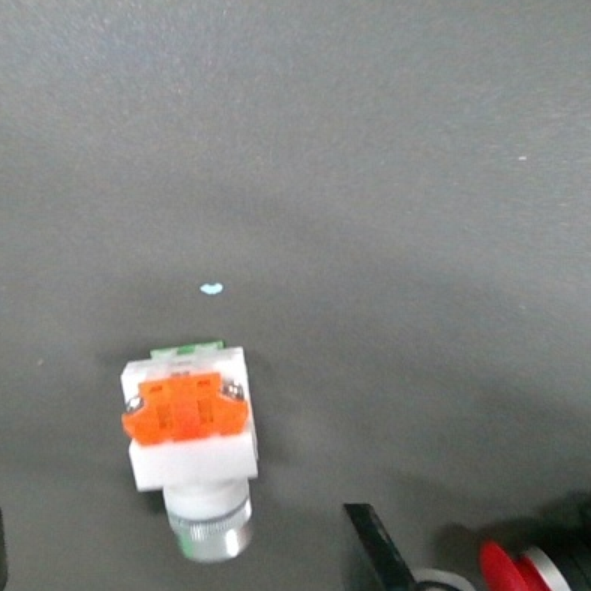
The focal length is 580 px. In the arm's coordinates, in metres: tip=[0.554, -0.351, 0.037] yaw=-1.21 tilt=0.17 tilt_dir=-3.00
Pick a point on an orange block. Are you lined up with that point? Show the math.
Orange block: at (189, 435)
Going straight down, the gripper lands at: (180, 511)
Gap right in the image ≈ 0.005 m
Gap up in the image ≈ 0.027 m
Image right, in the arm's axes = (cos(yaw), sin(yaw)) = (cos(-1.21), sin(-1.21)) = (0.353, -0.936)
Image up, in the arm's axes = (-sin(yaw), cos(yaw)) = (0.936, 0.353)
Move = gap right × image right + gap up × image up = 0.005 × (0.353, -0.936) + 0.027 × (0.936, 0.353) = (0.027, 0.005) m
New position = tip + move = (0.554, -0.351) + (0.027, 0.005) = (0.581, -0.346) m
Length of the move = √(0.027² + 0.005²) = 0.027 m
Lined up (within 0.02 m)? 0.027 ≥ 0.02, so no
